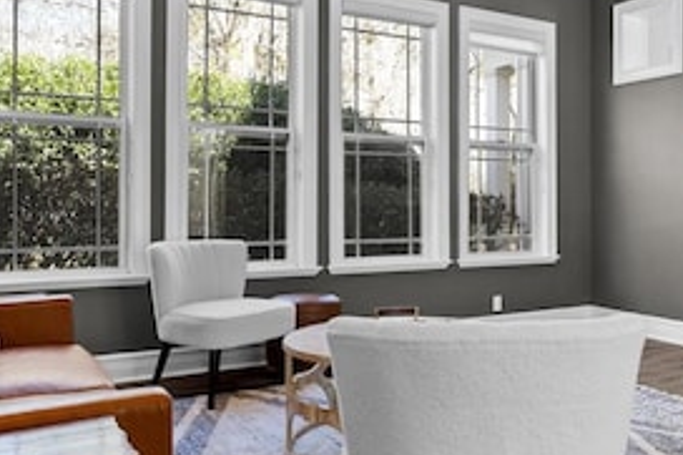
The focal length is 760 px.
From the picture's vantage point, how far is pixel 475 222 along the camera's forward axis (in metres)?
5.79

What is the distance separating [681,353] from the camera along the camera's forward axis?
16.3ft

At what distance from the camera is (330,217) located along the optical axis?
5138mm

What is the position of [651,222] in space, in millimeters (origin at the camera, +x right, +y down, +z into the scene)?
(2375, -31, 5528)

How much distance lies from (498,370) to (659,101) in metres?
4.65

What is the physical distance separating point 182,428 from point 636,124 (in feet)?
12.9

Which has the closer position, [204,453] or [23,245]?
[204,453]

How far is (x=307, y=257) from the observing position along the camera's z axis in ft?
16.7

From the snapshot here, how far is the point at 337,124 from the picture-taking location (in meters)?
5.14

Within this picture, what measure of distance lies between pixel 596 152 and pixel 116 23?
370 cm

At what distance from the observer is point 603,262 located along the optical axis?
6.03m

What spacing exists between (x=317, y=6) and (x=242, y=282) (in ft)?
6.11

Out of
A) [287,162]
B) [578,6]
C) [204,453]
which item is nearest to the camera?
[204,453]

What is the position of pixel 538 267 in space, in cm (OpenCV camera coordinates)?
(158, 32, 591)

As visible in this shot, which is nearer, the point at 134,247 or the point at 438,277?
the point at 134,247

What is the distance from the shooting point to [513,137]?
5.96 m

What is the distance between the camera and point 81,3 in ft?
15.2

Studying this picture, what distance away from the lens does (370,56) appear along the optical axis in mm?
5364

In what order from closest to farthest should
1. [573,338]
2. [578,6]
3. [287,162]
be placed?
[573,338] < [287,162] < [578,6]

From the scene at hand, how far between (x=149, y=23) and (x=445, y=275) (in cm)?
258

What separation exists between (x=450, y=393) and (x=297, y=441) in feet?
6.97

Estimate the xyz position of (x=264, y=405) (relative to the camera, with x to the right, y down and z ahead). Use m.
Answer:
(-0.35, 0.90, 4.09)
